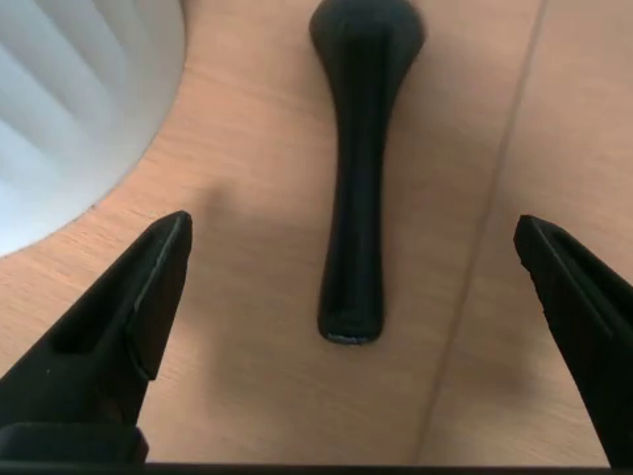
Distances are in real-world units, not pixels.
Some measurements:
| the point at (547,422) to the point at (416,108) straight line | 13.3 cm |
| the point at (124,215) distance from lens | 17.6 cm |
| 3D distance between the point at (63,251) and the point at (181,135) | 6.6 cm |
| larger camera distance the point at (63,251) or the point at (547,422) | the point at (63,251) |
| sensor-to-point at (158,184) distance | 17.9 cm |
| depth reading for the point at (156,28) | 16.4 cm |
